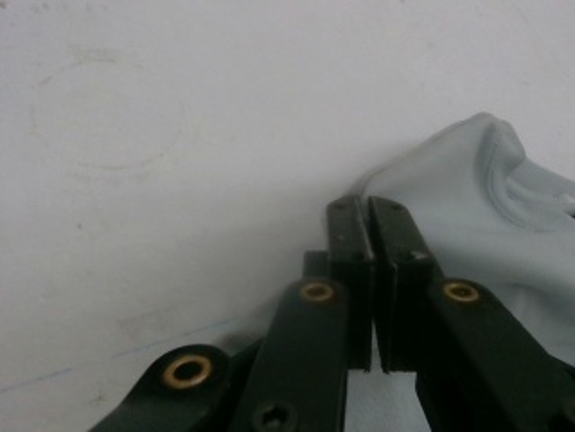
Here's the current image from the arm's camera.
### In this picture, how far from the camera is the spot at pixel <135, 47>?
(A) 16.5 cm
(B) 9.3 cm
A

### which is nearer, the spot at pixel <405, 267> or the spot at pixel <439, 249>
(A) the spot at pixel <439, 249>
(B) the spot at pixel <405, 267>
B

### what is distance of the spot at pixel <20, 89> to the camera
(A) 28.9 cm
(B) 57.7 cm
(C) 14.5 cm
(D) 115.2 cm
C

